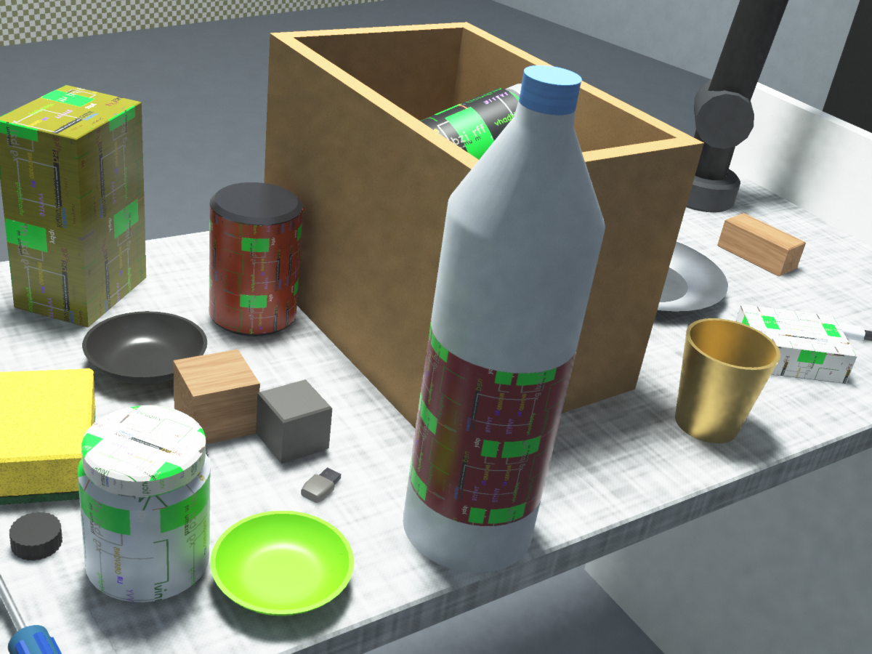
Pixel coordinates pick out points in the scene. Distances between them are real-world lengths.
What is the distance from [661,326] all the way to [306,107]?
0.385 m

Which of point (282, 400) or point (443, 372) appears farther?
point (282, 400)

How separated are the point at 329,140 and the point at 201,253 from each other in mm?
232

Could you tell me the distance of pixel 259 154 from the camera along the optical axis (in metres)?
3.115

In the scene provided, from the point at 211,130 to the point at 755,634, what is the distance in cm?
239.4

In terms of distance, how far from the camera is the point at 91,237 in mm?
791

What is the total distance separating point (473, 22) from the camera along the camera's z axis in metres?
4.756

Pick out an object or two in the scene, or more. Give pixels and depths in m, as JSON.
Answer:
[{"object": "bowl", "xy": [282, 562], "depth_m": 0.624}, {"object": "block", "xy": [293, 421], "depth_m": 0.693}]

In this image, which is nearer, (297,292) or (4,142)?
(4,142)

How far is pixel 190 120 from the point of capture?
3276mm

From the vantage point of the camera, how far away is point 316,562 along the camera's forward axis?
24.69 inches

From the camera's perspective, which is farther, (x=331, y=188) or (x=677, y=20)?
(x=677, y=20)

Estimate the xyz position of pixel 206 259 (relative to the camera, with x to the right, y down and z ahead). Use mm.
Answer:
(-215, -63, 942)

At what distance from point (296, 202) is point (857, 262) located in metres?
0.655

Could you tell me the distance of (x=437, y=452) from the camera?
1.993 feet

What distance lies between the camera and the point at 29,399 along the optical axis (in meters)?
0.676

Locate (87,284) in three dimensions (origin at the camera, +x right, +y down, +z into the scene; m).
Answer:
(-0.277, -0.034, 0.803)

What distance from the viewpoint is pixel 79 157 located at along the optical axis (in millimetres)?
747
